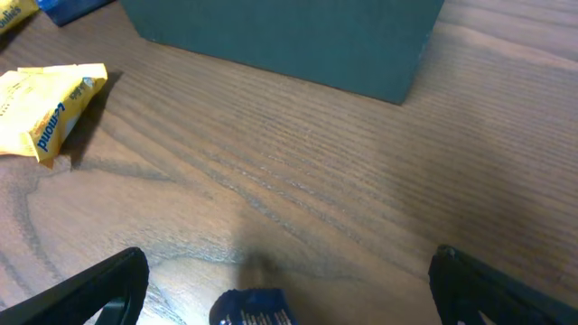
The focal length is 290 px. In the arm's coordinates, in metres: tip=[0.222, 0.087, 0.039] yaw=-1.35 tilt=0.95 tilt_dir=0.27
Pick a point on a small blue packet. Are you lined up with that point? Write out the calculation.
Small blue packet: pixel (257, 310)
Spot straight below the gripper: (293, 287)
Offset right in the image: about -0.014 m
Offset up in the image: about -0.010 m
Image right, in the arm's axes = (cos(yaw), sin(yaw)) = (cos(-1.35), sin(-1.35)) = (0.219, -0.976)
Image up, in the arm's axes = (-sin(yaw), cos(yaw)) = (0.976, 0.219)
Move = offset right * image right + offset up * image up = -0.014 * (0.219, -0.976) + (-0.010) * (0.976, 0.219) = (-0.013, 0.011) m
New position = tip + move = (0.222, 0.087) + (-0.013, 0.011) = (0.209, 0.098) m
Length of the move = sqrt((-0.013)^2 + 0.011^2) = 0.017 m
Lined up (within 0.02 m)? 0.017 < 0.02, so yes
